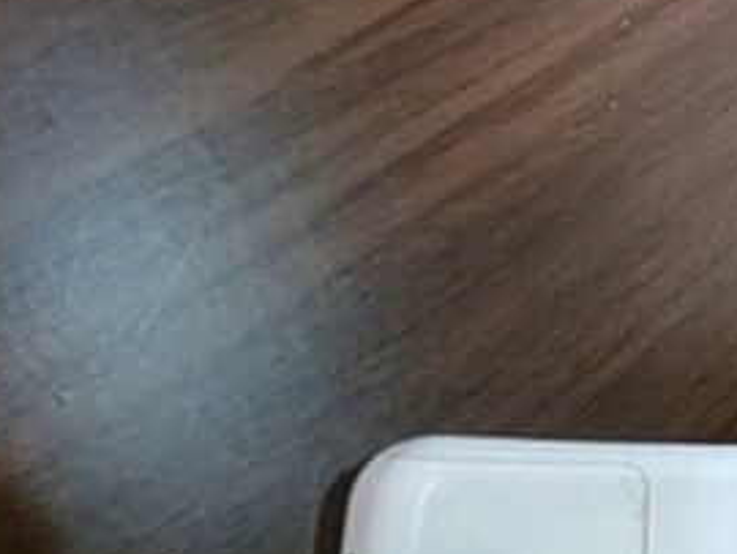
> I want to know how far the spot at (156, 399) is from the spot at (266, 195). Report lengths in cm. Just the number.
2.9
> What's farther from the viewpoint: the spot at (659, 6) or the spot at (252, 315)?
spot at (659, 6)
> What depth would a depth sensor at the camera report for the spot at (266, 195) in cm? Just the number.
11.5
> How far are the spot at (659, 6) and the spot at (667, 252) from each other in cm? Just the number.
4.3
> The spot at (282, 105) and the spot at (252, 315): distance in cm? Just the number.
2.8
